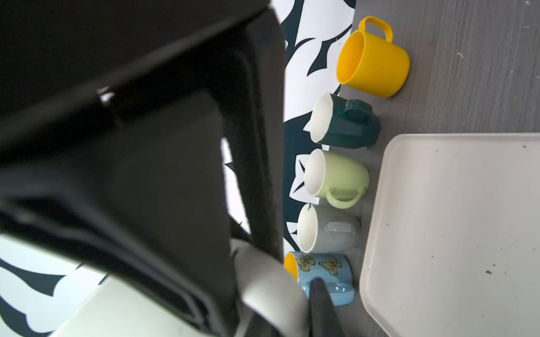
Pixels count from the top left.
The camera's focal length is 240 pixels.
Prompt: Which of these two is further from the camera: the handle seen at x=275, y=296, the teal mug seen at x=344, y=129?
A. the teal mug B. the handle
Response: A

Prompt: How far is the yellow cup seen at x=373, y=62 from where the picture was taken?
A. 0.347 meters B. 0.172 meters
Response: A

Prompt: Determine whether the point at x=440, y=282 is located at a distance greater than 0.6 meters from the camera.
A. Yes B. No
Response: B

